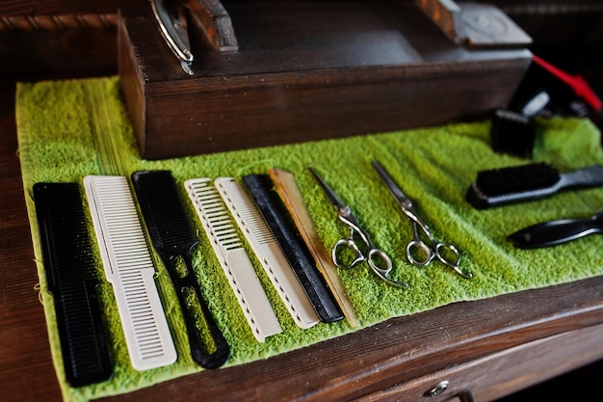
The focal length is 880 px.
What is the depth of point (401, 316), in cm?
72.5
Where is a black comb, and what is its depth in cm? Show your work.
Position in the image: (72, 281)
Opposite edges: (53, 183), (90, 384)
Apparent size = √((90 - 53)² + (384 - 183)²) = 204 px
Real size ≈ 15.8 cm
Distance = focal length × real size / apparent size = 880 × 15.8 / 204 = 68.2 cm
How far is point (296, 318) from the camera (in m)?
0.701
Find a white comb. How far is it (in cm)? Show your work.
Position in the image: (130, 272)
Opposite edges: (101, 175), (157, 366)
Apparent size = √((157 - 101)² + (366 - 175)²) = 199 px
Real size ≈ 15.8 cm
Distance = focal length × real size / apparent size = 880 × 15.8 / 199 = 69.9 cm
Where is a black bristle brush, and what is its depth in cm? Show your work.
Position in the image: (512, 134)
Opposite edges: (494, 112), (531, 156)
Apparent size = √((531 - 494)² + (156 - 112)²) = 57 px
Real size ≈ 6.1 cm
Distance = focal length × real size / apparent size = 880 × 6.1 / 57 = 94.2 cm
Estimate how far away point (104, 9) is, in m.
0.863
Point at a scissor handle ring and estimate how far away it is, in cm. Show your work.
Position in the image: (382, 270)
Opposite edges: (369, 250), (399, 286)
Apparent size = √((399 - 369)² + (286 - 250)²) = 47 px
Real size ≈ 4.1 cm
Distance = focal length × real size / apparent size = 880 × 4.1 / 47 = 76.8 cm
